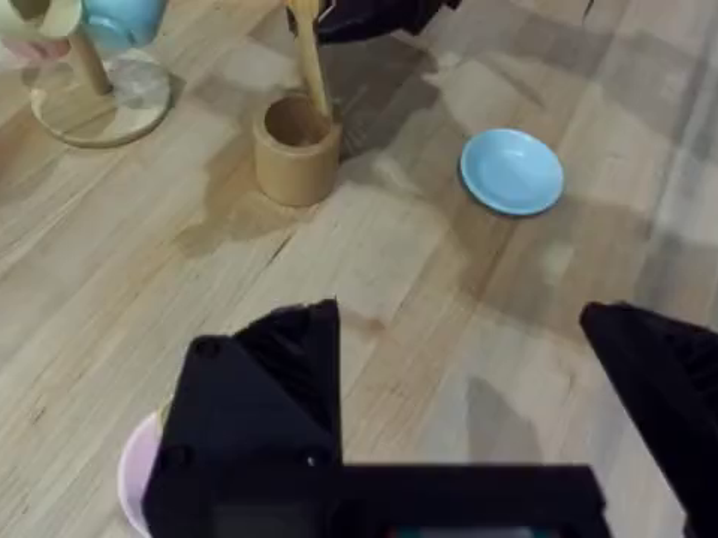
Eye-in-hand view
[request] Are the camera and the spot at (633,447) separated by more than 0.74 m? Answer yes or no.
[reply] No.
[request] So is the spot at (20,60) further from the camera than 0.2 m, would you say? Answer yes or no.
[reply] Yes.
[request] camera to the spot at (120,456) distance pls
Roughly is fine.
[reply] Roughly 0.30 m.
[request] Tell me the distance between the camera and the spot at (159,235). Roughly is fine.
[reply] Roughly 0.37 m.
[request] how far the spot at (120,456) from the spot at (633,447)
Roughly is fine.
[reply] Roughly 0.31 m.
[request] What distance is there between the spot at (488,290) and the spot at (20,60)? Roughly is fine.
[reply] Roughly 0.40 m.
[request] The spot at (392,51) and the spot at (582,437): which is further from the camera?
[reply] The spot at (392,51).
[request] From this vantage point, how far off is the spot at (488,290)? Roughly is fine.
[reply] Roughly 0.38 m.
